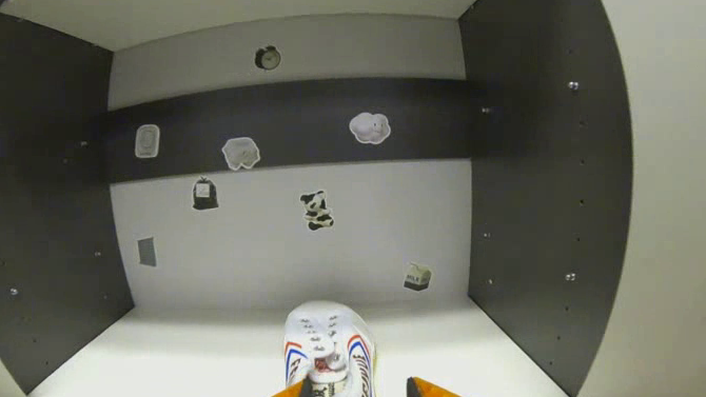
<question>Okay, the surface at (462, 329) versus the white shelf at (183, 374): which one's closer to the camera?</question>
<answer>the white shelf at (183, 374)</answer>
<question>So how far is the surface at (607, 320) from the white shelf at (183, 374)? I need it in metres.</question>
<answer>0.376 m</answer>
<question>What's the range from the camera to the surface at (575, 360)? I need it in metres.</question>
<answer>0.195 m</answer>
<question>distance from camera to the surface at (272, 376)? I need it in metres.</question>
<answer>0.271 m</answer>
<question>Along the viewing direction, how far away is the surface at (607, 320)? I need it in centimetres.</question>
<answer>16.8 cm</answer>
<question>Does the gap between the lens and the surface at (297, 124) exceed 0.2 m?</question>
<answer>yes</answer>
